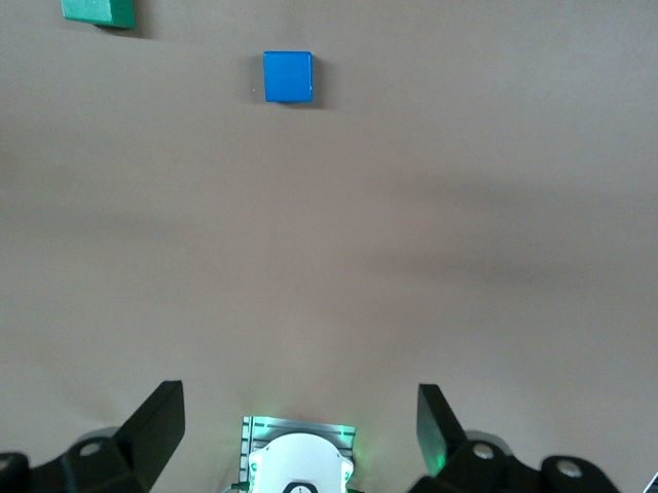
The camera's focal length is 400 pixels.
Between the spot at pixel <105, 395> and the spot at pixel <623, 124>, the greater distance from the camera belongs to the spot at pixel <105, 395>.
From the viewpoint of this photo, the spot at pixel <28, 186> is 50.9 centimeters away.
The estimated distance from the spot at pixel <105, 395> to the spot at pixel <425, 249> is 56.8 centimeters.
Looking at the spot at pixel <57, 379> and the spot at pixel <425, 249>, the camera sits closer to the spot at pixel <425, 249>.
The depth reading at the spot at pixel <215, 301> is 57.8 centimeters.
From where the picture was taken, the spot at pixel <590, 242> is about 54.0 centimeters away.
